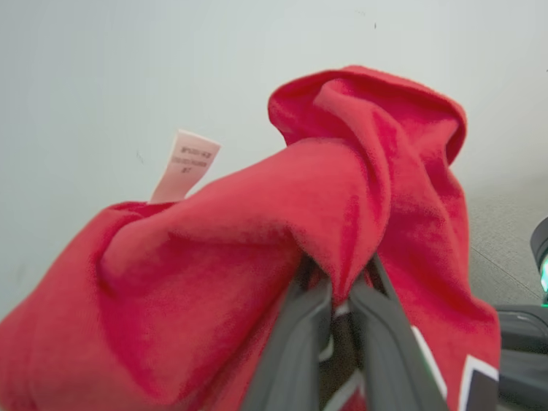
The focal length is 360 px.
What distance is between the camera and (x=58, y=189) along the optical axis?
595 mm

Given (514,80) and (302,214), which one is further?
(514,80)

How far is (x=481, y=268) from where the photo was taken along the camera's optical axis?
48.4 centimetres

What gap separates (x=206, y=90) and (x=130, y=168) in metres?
0.178

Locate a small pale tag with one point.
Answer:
[184,165]

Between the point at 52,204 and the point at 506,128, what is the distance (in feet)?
3.410

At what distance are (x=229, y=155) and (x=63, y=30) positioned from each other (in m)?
0.286

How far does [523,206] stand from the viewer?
58.6 cm

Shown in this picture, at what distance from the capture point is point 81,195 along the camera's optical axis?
0.610 m

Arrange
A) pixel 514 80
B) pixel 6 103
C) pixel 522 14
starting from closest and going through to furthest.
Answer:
pixel 6 103
pixel 522 14
pixel 514 80

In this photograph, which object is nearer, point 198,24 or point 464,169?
point 198,24

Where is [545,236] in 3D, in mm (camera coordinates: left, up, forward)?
(-134, -15, 157)

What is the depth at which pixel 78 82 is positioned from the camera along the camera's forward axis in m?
0.540

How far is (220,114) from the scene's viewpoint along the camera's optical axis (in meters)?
0.627

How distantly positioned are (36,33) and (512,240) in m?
0.732

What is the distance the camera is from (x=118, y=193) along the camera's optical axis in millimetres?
628

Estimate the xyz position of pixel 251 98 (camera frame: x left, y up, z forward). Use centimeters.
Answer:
(3.7, 18.4, 63.3)

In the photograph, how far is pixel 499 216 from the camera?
0.568m
